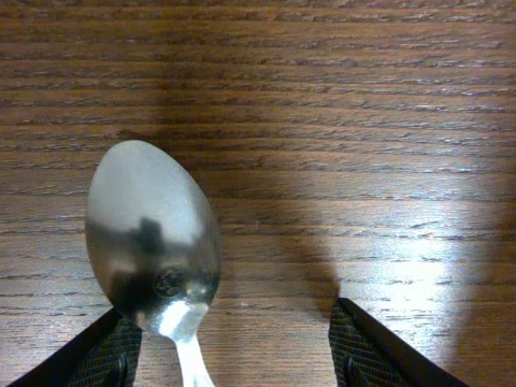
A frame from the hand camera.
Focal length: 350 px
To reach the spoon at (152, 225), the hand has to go left.
